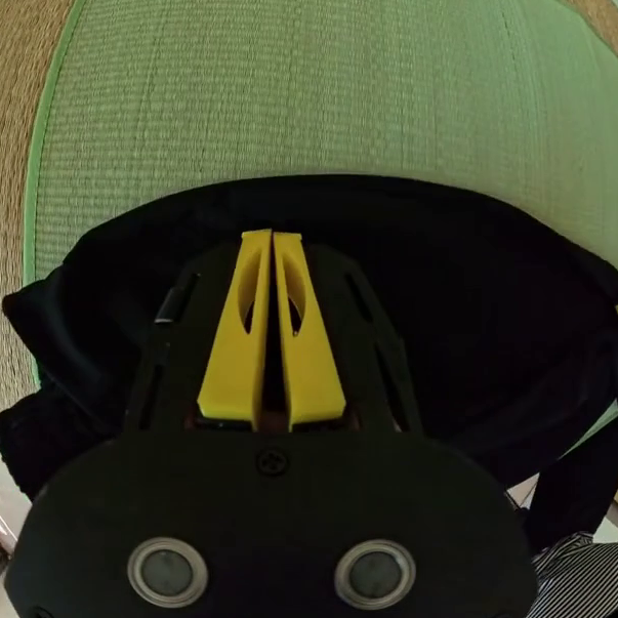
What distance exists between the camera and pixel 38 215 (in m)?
0.193

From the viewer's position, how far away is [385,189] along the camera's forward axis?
0.237m

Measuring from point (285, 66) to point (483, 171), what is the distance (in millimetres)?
231

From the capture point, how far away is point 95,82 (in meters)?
0.167

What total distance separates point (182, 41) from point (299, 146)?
0.160 meters

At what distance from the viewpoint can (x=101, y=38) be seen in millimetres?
150

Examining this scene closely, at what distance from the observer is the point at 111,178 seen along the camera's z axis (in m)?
0.199

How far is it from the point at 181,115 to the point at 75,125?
11.6 centimetres

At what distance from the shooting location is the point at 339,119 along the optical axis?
218mm

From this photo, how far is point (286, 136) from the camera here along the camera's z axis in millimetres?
215

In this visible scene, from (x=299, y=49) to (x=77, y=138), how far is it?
235 mm

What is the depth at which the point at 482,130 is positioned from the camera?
0.242 meters

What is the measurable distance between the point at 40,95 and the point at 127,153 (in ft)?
0.491

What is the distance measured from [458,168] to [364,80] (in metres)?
0.129

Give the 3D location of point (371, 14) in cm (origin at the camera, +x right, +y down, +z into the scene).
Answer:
(7.8, -29.2, 18.8)

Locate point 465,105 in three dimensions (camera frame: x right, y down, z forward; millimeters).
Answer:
(178, -204, 231)

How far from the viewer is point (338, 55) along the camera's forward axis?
200 millimetres

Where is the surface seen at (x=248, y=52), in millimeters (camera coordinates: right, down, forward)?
(-50, -229, 187)
